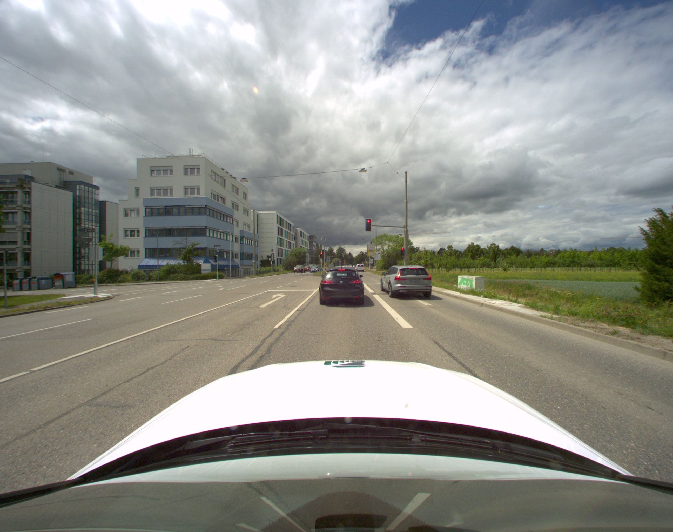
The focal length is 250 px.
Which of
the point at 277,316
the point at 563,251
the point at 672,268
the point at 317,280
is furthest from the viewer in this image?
the point at 563,251

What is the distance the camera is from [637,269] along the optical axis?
13535 millimetres

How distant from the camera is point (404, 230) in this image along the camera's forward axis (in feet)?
83.9

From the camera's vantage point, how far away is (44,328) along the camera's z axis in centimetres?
666

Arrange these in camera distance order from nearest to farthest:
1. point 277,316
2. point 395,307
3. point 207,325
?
1. point 207,325
2. point 277,316
3. point 395,307

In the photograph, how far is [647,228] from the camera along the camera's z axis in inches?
525

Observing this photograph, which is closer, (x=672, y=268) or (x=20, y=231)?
(x=672, y=268)

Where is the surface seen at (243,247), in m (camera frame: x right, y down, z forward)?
(-22.75, -3.81, 58.79)

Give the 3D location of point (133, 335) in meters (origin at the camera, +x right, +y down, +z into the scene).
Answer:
(-4.75, 1.60, 5.76)

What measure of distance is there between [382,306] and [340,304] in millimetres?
1673

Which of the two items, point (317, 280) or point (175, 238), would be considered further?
point (175, 238)

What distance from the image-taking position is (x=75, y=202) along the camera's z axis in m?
52.0

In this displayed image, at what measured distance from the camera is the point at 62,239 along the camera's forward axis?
48.6 m

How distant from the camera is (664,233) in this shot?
41.4 ft

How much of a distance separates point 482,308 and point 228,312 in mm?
8346

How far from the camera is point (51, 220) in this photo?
47.0m

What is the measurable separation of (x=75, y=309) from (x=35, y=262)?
54.8 meters

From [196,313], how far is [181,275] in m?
30.2

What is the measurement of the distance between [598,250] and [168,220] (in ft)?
314

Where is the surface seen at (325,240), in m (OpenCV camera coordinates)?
(-2.59, -3.98, 42.61)

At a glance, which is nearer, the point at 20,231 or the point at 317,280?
the point at 317,280

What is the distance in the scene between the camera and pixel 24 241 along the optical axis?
4377cm

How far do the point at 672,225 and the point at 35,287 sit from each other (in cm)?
5718
